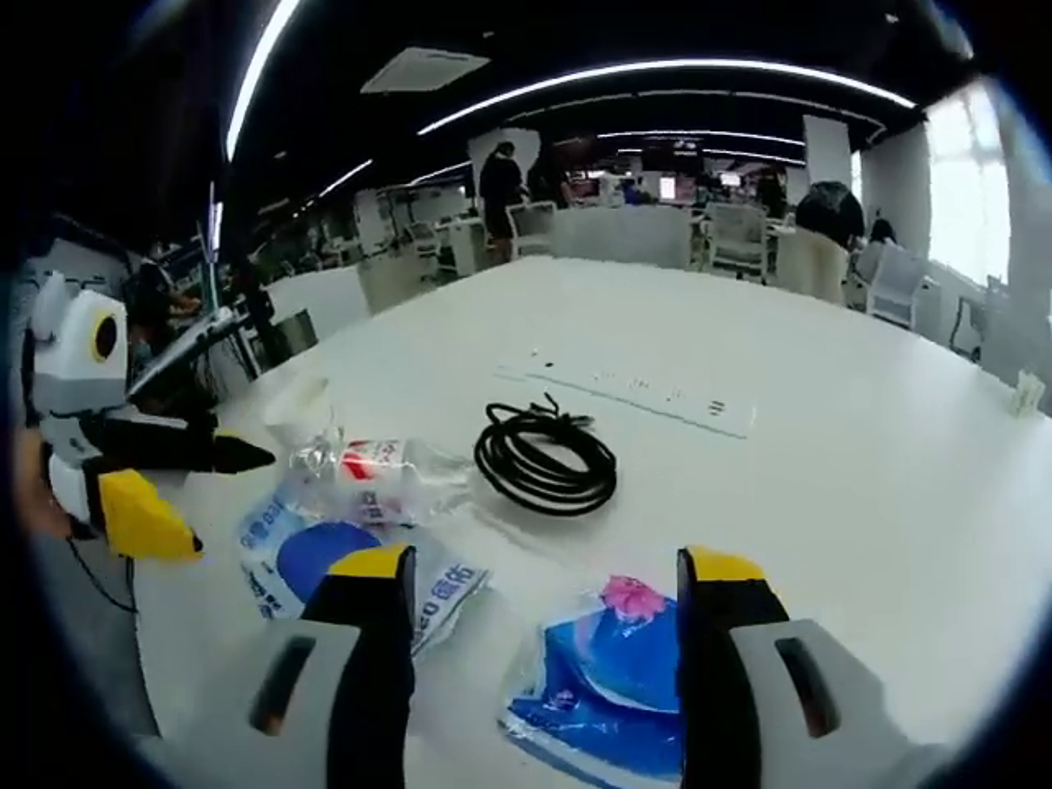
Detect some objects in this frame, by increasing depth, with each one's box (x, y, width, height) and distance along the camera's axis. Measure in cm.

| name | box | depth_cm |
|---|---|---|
| white blue plastic packet | [238, 480, 250, 174] | 19.6 |
| black coiled cable | [473, 394, 143, 122] | 23.4 |
| white power strip | [495, 355, 261, 84] | 30.7 |
| white office chair | [707, 204, 59, 74] | 227.3 |
| white office chair | [506, 202, 50, 56] | 267.4 |
| white office chair | [408, 222, 33, 36] | 439.3 |

